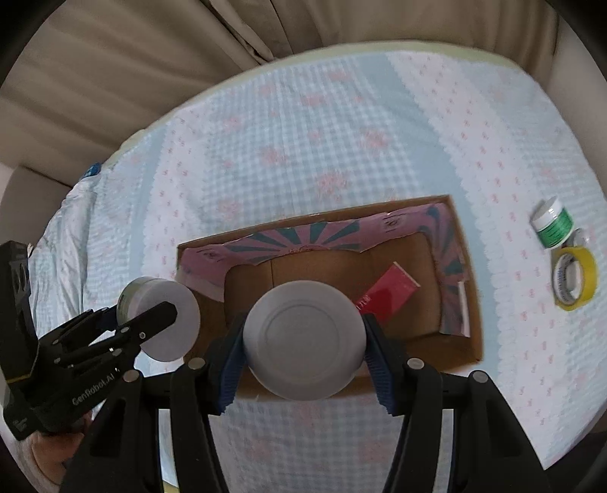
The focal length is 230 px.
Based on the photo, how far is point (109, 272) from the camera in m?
0.434

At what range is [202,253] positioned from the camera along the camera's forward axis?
0.278m

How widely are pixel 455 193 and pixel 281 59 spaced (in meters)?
0.526

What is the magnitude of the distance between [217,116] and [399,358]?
54.9cm

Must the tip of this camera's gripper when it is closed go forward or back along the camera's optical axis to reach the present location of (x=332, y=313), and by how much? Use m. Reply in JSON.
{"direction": "back", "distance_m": 0.031}

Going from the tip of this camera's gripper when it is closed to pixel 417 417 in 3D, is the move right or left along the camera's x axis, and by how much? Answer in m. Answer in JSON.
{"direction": "right", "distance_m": 0.030}

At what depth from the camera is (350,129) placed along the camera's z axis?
33.3cm

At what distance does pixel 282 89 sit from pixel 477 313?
1.651ft

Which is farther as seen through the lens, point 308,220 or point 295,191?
point 295,191

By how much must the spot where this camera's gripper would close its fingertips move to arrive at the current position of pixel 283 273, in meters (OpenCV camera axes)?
(-0.027, -0.016, 0.185)

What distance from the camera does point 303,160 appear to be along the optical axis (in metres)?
0.343

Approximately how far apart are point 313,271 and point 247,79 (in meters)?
0.487

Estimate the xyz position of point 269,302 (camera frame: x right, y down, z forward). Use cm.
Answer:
(-1.5, 2.0, 10.3)

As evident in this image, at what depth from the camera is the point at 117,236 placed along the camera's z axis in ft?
1.467

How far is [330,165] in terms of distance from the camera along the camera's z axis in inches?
12.99

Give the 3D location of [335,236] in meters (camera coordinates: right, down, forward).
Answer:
(0.036, -0.025, 0.251)

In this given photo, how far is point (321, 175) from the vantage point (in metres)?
0.331

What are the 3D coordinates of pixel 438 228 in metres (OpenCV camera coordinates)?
(0.151, -0.033, 0.226)

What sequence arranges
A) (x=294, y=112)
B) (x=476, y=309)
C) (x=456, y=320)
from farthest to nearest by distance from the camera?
1. (x=294, y=112)
2. (x=456, y=320)
3. (x=476, y=309)

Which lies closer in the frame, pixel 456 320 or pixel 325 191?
pixel 456 320

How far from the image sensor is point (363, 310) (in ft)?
0.795

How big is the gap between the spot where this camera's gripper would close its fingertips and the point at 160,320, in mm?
105

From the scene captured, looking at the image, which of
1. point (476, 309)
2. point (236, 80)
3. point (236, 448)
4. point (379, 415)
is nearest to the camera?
point (476, 309)

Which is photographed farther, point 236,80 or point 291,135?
point 236,80

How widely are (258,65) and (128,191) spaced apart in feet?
1.639

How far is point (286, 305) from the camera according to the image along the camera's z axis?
102 millimetres

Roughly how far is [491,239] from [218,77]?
77.1cm
